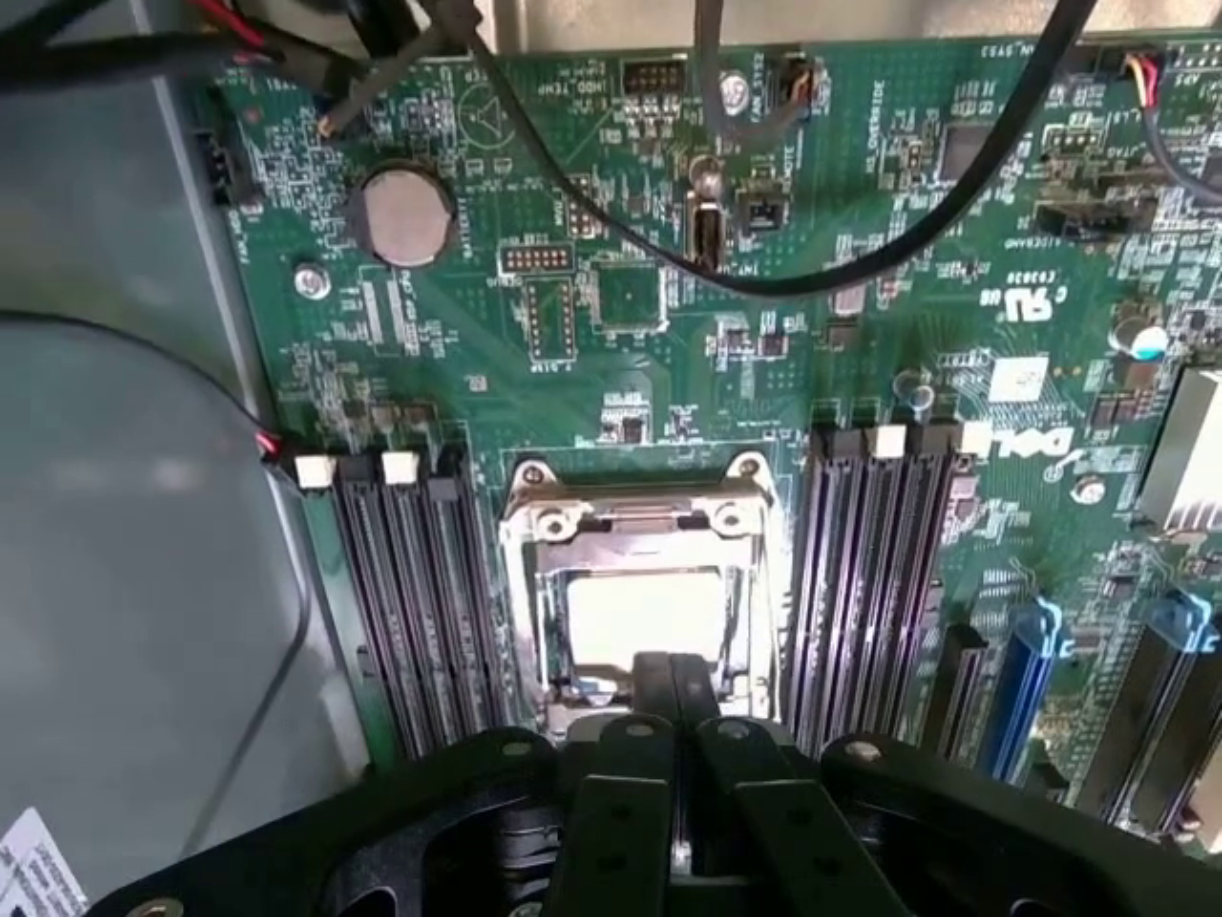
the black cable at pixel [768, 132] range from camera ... 0.158 m.
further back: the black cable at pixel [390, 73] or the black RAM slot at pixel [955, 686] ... The black RAM slot.
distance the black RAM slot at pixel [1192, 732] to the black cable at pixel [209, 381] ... 0.302 m.
